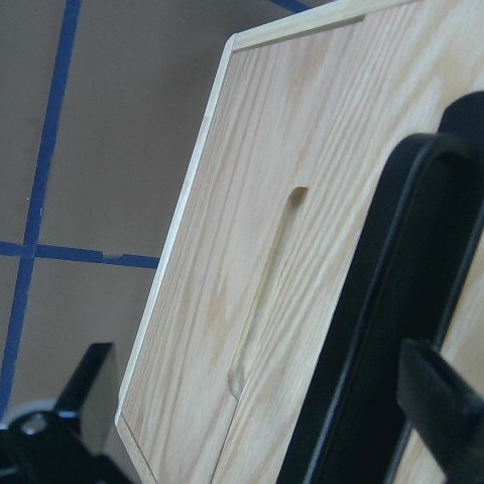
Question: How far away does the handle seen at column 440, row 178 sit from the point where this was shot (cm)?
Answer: 15.9

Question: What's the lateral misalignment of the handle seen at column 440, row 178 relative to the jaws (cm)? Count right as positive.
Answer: 6.1

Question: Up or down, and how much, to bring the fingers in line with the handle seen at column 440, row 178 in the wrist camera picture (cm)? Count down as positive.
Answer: -5.8

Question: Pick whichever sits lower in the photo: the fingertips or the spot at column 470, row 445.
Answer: the spot at column 470, row 445

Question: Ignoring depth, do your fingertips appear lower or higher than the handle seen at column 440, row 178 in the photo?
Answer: lower

